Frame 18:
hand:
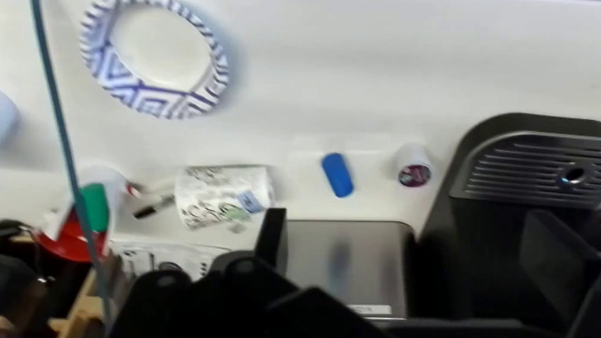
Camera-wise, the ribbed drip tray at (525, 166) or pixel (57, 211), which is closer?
ribbed drip tray at (525, 166)
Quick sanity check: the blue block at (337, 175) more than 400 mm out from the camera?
Yep.
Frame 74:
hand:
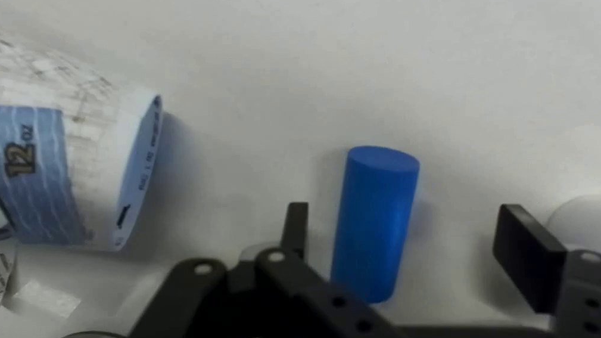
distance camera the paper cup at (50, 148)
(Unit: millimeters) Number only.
131
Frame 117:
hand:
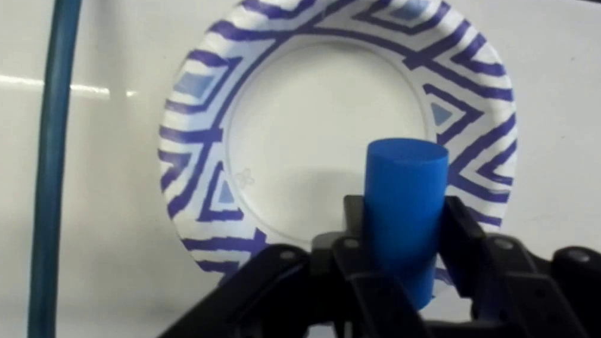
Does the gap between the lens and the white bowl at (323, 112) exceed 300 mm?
Nope.
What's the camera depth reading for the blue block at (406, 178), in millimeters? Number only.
145
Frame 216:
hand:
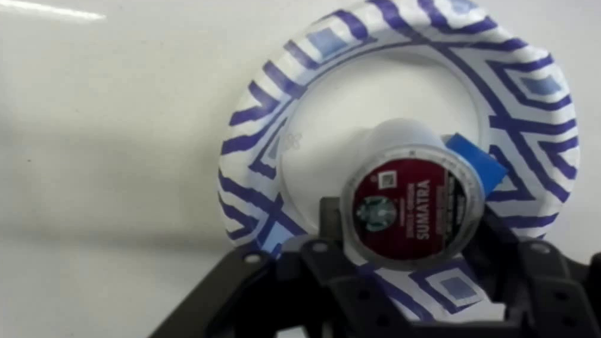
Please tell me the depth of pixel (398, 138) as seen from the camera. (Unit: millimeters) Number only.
148
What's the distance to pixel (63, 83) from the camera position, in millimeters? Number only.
184
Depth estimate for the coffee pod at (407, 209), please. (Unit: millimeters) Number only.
144
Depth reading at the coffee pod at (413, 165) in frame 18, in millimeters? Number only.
525
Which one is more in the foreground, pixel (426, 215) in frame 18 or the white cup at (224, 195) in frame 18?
white cup at (224, 195) in frame 18
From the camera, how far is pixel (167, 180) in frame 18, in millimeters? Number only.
648
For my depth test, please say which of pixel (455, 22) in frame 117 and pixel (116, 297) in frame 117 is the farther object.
pixel (116, 297) in frame 117
